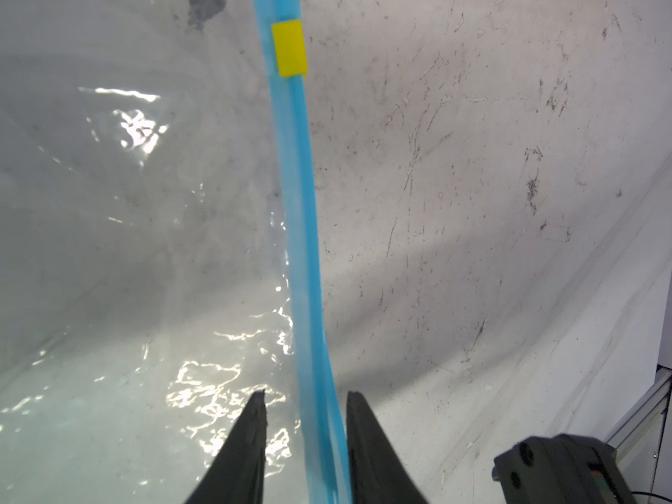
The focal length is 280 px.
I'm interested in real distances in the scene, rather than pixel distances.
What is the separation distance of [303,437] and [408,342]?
84 mm

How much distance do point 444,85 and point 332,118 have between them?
0.080m

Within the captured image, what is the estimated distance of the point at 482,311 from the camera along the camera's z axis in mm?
226

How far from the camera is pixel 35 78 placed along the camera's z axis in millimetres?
82

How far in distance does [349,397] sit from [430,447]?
0.569ft

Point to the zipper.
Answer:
(303,217)

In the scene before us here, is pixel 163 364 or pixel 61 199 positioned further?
pixel 163 364

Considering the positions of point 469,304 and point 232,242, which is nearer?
point 232,242

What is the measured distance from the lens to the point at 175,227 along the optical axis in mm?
110

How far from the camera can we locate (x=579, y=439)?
124 mm

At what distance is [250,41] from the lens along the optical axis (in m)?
0.114

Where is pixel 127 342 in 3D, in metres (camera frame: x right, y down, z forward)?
(-0.084, 0.034, 0.107)

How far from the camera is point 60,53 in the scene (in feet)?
0.278

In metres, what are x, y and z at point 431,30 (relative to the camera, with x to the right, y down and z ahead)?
(0.052, -0.114, 0.161)

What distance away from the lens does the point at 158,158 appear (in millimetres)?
103

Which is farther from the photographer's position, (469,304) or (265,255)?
(469,304)

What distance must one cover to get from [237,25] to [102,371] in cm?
14.0

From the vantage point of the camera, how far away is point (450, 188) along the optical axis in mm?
188
